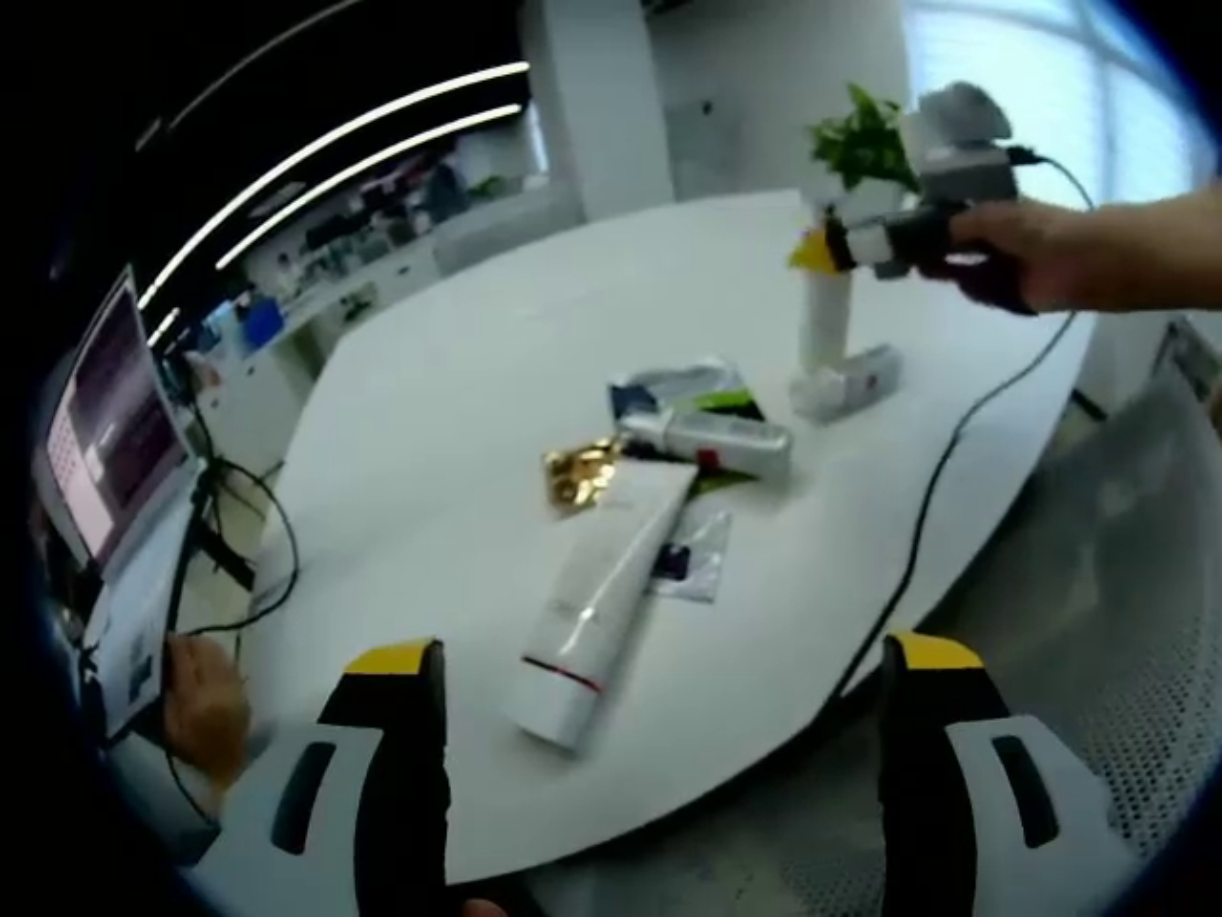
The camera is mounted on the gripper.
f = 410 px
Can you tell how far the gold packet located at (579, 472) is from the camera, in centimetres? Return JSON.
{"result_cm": 30.2}
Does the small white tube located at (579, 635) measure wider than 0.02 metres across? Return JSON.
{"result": true}
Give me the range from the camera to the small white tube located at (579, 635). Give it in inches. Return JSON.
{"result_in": 7.3}
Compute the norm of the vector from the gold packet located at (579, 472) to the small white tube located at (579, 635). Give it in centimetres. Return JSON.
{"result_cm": 14.2}
